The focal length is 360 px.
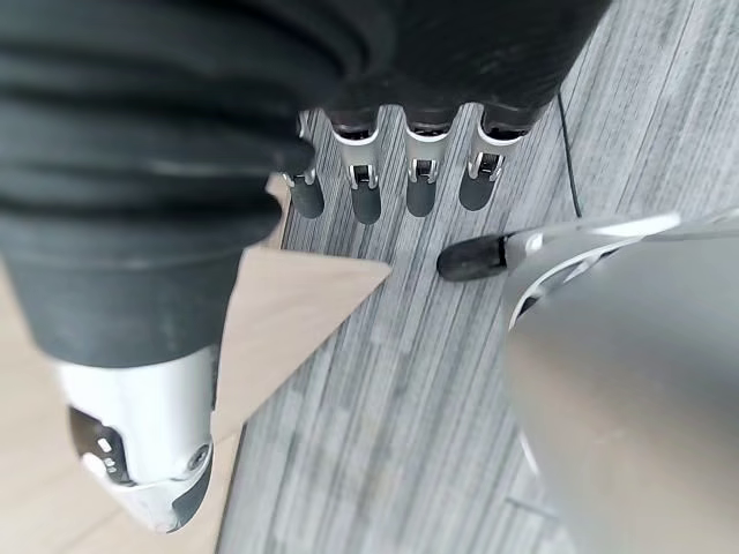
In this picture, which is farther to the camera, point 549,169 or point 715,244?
point 549,169

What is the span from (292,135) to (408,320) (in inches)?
24.00

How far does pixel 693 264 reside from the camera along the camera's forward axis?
13.6 cm

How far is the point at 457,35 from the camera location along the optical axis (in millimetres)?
62

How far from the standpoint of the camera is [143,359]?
0.062m

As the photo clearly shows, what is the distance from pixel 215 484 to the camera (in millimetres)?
749

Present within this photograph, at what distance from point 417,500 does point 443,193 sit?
1.885 feet

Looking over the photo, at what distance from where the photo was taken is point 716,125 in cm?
51.1

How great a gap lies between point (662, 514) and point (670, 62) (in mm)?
681

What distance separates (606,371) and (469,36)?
0.415ft

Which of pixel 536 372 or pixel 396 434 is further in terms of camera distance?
pixel 396 434

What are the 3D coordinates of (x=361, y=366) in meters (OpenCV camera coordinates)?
(0.019, 0.139, 0.695)

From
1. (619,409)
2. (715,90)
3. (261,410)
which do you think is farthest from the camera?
(261,410)

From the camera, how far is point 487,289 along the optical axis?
24.34 inches

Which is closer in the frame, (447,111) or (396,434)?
(447,111)

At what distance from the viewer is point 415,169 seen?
0.163 m

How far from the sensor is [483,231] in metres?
0.609

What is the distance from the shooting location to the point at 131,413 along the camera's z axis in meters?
0.065

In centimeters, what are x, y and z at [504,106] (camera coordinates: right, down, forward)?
(3.9, -4.7, 9.2)

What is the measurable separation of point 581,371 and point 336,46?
145 millimetres

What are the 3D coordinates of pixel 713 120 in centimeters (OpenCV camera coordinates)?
(52.0, -25.0, 51.2)

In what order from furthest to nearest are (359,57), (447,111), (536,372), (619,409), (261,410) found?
1. (261,410)
2. (536,372)
3. (619,409)
4. (447,111)
5. (359,57)

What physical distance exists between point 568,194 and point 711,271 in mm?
510
